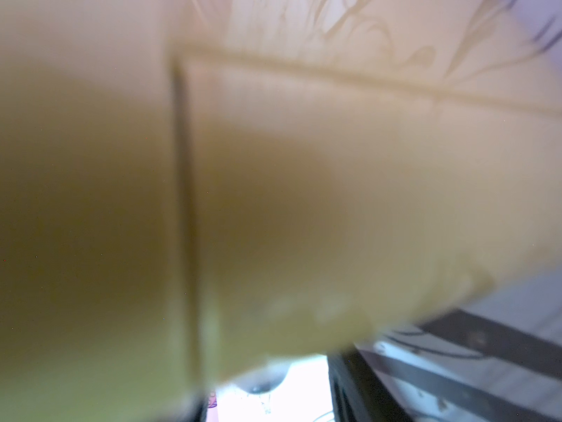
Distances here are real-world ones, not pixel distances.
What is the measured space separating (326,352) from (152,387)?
38mm

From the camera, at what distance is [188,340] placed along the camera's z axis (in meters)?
0.05

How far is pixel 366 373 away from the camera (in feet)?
0.23

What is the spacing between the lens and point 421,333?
0.241 feet

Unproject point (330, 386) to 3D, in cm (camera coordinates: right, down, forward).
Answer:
(1.9, 6.5, 9.6)

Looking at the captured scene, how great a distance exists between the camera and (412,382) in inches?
3.07

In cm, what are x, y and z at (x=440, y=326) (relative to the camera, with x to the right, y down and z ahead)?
(4.4, 2.9, 6.8)

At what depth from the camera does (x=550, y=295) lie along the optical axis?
48 mm

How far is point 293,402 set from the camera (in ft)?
0.50

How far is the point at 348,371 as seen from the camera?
0.07 metres

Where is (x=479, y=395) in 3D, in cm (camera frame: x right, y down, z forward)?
(4.8, 4.2, 6.1)

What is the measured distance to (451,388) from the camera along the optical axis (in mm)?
67

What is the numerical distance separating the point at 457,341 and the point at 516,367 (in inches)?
0.44

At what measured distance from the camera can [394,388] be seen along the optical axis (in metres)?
0.08

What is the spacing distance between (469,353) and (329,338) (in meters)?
0.04
